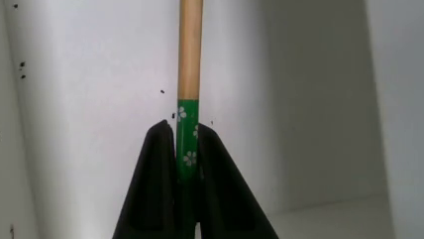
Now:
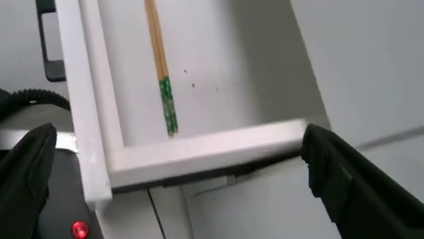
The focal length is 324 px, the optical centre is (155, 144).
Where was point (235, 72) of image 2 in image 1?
[243, 95]
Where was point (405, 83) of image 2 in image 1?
out of view
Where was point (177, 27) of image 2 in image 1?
[152, 10]
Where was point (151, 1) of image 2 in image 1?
out of view
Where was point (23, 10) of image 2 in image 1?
out of view
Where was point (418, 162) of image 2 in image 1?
out of view
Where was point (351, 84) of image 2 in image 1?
out of view
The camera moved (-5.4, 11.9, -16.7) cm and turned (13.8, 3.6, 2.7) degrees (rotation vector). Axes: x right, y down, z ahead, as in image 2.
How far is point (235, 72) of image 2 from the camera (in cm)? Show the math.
In image 1: (243, 95)
Lens distortion: small
Without the rotation = (243, 95) rotated by (-13.8, -3.6, -2.7) degrees = (220, 170)
Shift in y = 170 − 72 = 98 px
Pixels from centre = 170 − 144 = 26 px
Depth = (focal length × move down − pixels from centre × move ahead) / shift = (324 × 11.9 − 26 × (-16.7)) / 98 = (3855.6 − (-434.2)) / 98 = 4289.8 / 98 = 43.8 cm
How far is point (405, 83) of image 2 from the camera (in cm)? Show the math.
In image 1: out of view, so can't triangulate
Depth by eye ≈ 18.3 cm
